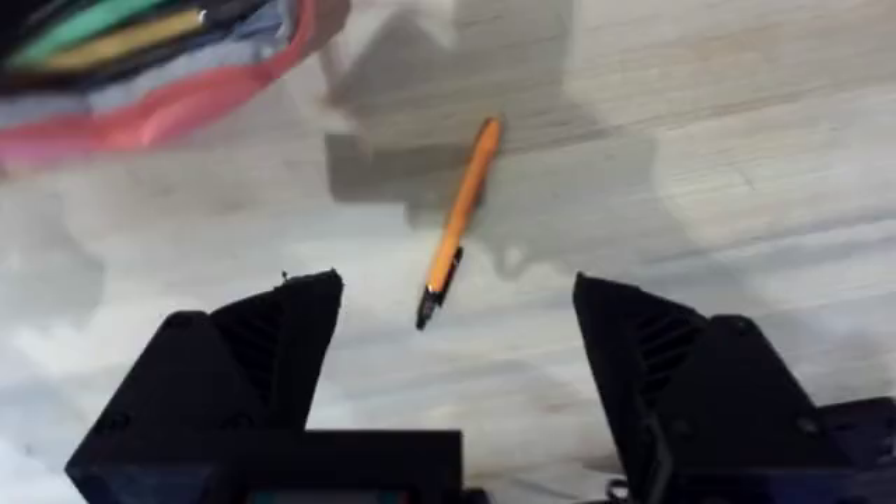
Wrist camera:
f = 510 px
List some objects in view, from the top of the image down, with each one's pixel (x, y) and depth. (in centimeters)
- green pen: [88, 23], 23.4 cm
- yellow pencil: [116, 45], 23.9 cm
- orange pen: [448, 255], 32.2 cm

